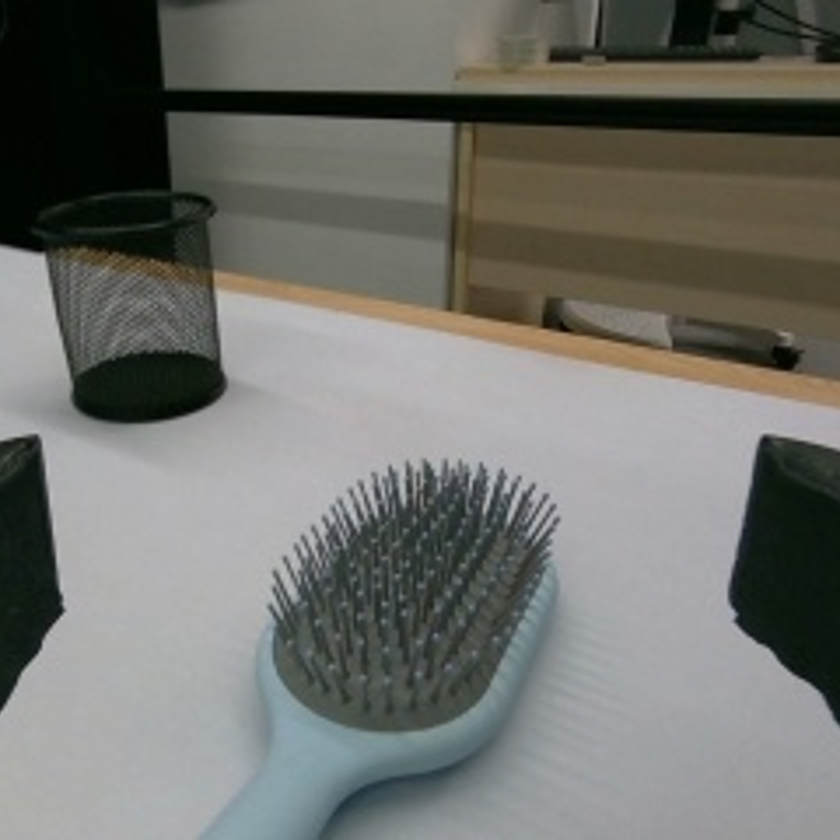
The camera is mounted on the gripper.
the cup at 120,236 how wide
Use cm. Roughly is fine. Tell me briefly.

8 centimetres, roughly.

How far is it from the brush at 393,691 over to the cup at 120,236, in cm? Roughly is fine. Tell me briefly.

24 centimetres

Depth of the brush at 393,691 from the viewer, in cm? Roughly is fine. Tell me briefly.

It's 19 centimetres away.

